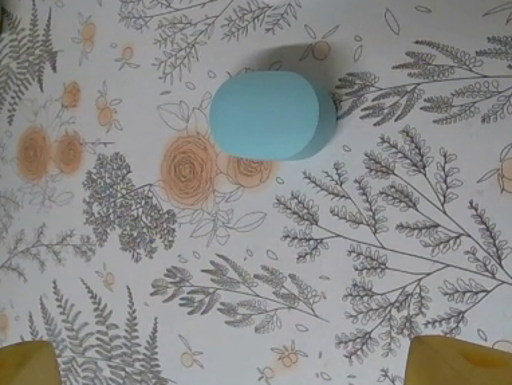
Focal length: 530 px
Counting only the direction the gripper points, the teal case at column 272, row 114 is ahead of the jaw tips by 15.0 centimetres.
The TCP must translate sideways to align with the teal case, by 2.1 centimetres to the right.
